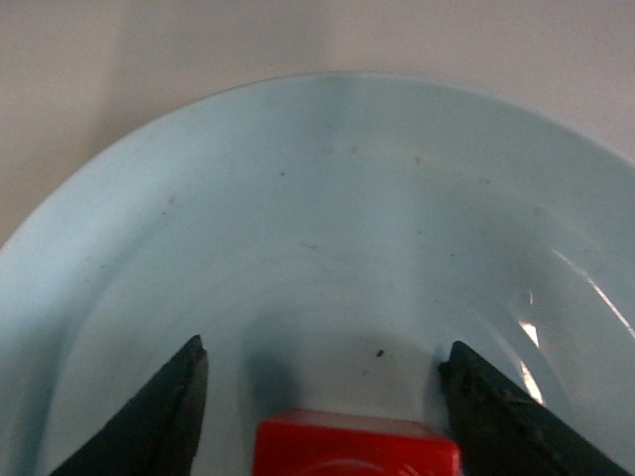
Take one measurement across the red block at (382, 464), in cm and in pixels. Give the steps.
True size ≈ 3.5 cm
Edges: (254, 464), (460, 464)
Size in pixels = 460 - 254 = 206 px
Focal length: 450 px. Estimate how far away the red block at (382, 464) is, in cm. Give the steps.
Depth = focal length × true size / size in pixels = 450 × 3.5 / 206 = 7.6 cm
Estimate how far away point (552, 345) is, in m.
0.102
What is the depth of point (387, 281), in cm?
11.0
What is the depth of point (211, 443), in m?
0.105
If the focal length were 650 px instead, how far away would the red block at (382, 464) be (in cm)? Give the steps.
Depth = focal length × true size / size in pixels = 650 × 3.5 / 206 = 11.0 cm
